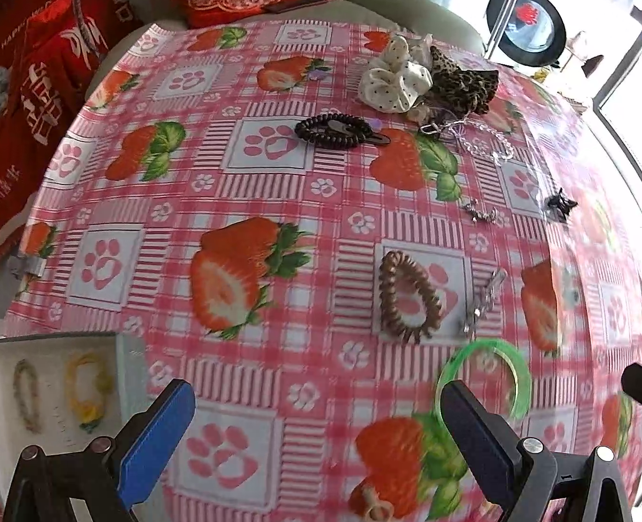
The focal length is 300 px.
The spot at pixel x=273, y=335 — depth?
18.1 cm

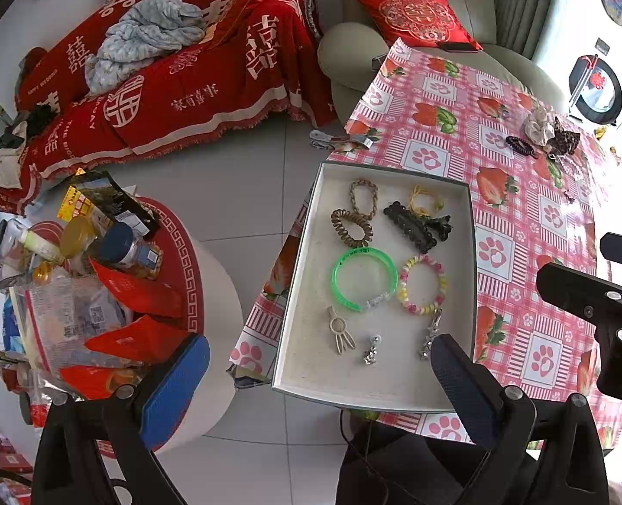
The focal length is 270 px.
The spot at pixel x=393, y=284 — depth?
29.4 cm

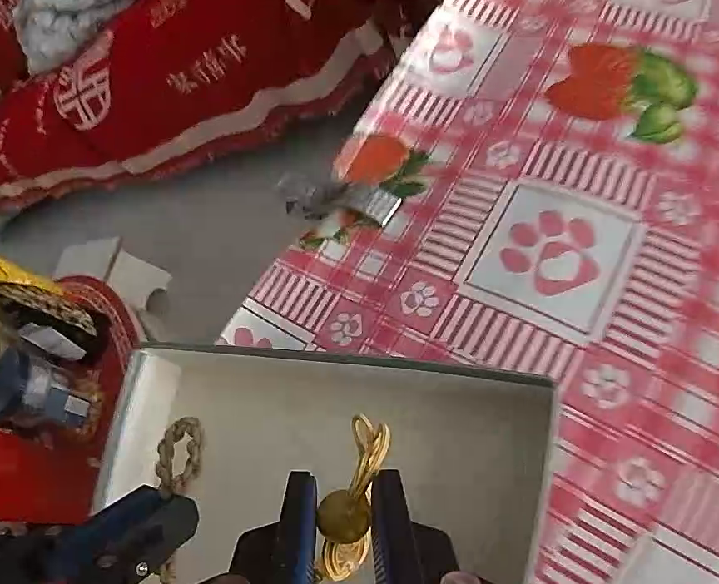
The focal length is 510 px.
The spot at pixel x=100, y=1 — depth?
108.5 cm

